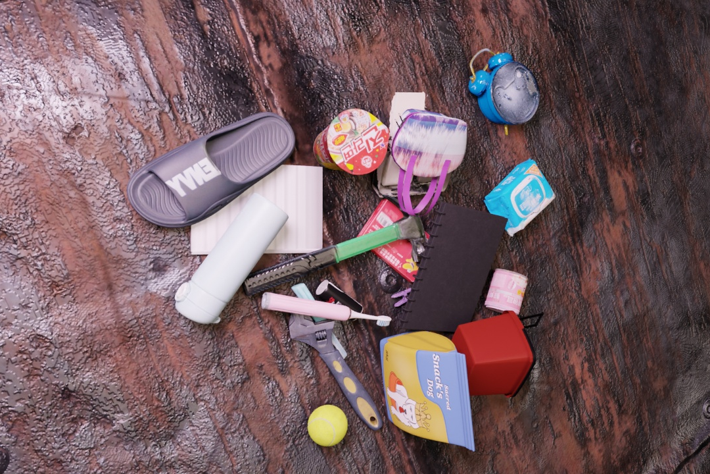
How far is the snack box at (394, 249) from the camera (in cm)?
107.2
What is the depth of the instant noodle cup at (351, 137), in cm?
96.8
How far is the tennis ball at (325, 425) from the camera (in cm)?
99.3
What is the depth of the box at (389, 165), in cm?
105.5
